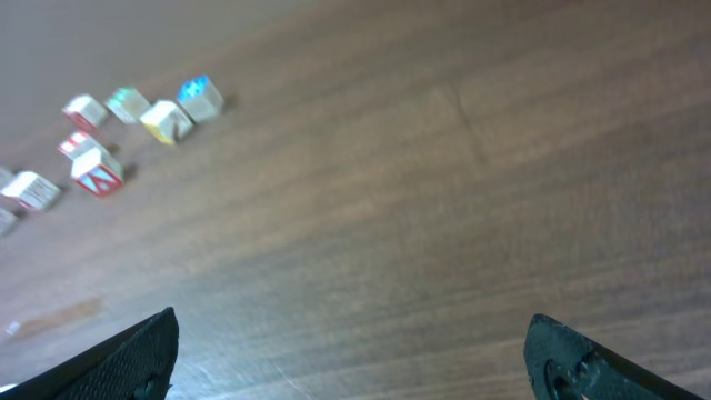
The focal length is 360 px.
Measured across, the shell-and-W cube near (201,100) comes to 3.8 cm.
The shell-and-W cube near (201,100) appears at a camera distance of 36.7 cm.
